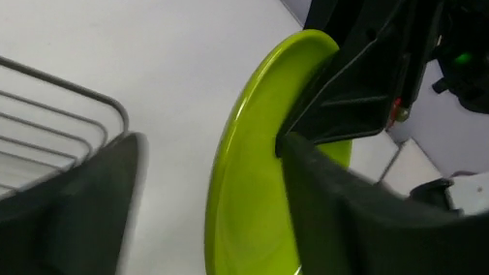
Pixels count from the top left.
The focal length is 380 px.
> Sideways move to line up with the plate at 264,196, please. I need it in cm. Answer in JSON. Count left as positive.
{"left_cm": -2.7}
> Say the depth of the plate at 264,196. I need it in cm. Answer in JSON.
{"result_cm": 19.7}
